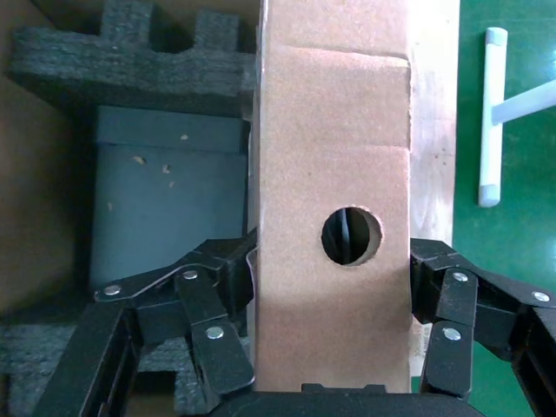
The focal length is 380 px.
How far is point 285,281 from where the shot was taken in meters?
0.12

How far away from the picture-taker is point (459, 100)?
1.09 meters

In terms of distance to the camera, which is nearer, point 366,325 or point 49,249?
point 366,325

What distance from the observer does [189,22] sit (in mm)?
379

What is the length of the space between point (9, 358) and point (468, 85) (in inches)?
47.29

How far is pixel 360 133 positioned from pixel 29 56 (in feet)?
1.14

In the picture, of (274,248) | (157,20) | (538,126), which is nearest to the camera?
(274,248)

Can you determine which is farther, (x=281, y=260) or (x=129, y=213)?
(x=129, y=213)

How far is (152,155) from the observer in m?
0.45

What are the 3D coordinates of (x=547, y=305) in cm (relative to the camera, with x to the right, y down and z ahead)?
(7.2, 2.6, 9.6)

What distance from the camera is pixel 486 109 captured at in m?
1.08

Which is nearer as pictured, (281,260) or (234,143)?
(281,260)

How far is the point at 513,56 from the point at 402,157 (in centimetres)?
127.1

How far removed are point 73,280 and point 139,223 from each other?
0.11 m

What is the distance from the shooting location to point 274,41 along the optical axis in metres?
0.12

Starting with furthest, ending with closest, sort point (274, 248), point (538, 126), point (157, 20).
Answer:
point (538, 126) > point (157, 20) > point (274, 248)

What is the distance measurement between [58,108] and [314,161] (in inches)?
15.74

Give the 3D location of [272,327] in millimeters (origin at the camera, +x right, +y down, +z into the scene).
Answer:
(-2, 37, 119)

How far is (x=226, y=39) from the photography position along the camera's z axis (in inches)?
14.31

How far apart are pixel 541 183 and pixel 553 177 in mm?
47

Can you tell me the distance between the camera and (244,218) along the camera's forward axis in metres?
0.46

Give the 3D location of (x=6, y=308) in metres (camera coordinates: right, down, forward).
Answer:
(-0.249, 0.093, 0.362)

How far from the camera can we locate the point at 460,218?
109.9cm
